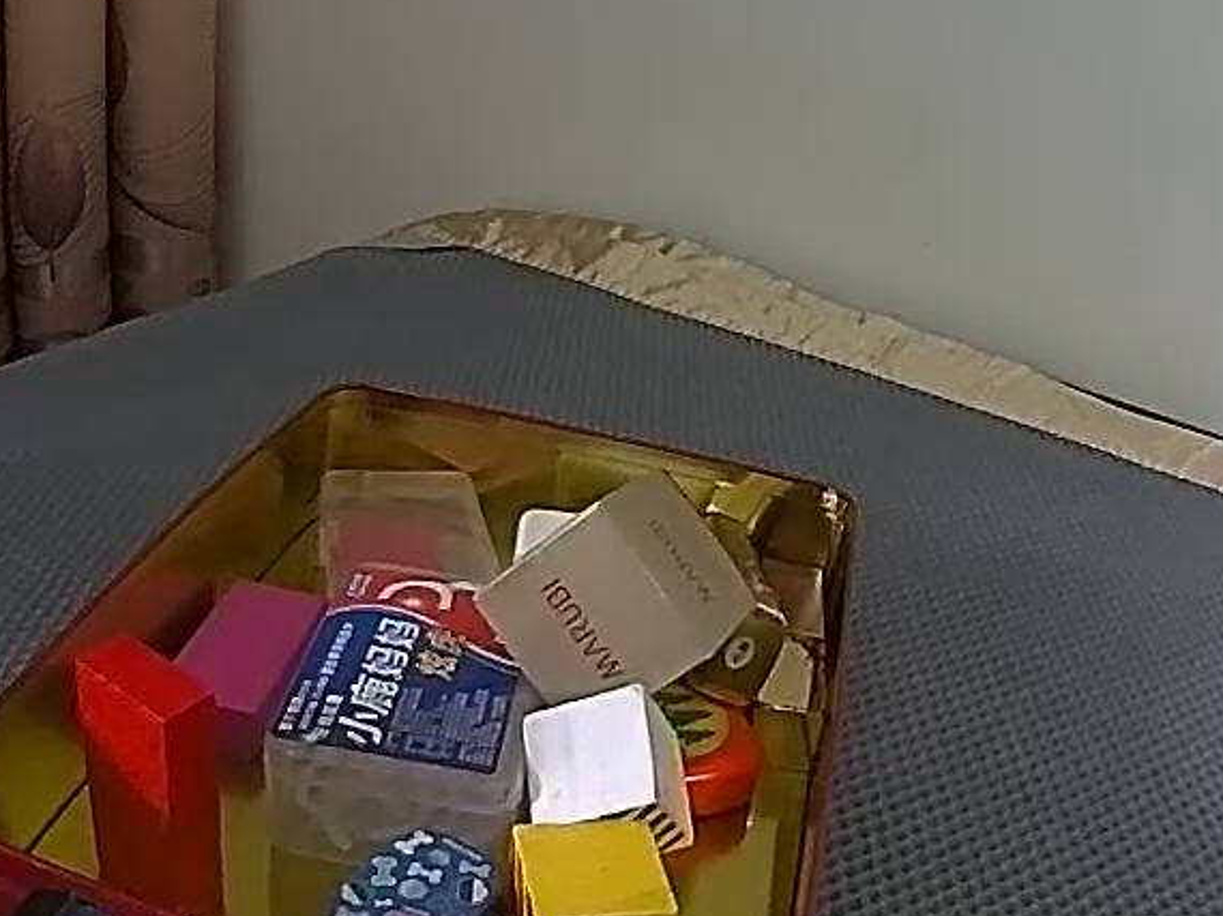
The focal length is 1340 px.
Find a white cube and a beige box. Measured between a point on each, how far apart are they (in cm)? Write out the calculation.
White cube: at (599, 758), depth ≈ 30.4 cm
Beige box: at (623, 614), depth ≈ 32.0 cm
Offset across the image ≈ 3.2 cm
Depth offset = 32.0 - 30.4 = 1.6 cm
Distance = sqrt(offset across the image^2 + depth offset^2) = sqrt(3.2^2 + 1.6^2) = 3.6 cm
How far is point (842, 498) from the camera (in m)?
0.421
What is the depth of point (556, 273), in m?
0.742
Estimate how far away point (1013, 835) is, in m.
0.372
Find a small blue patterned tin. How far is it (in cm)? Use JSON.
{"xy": [408, 899], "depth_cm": 28.1}
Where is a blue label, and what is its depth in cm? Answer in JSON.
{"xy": [393, 741], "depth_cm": 30.3}
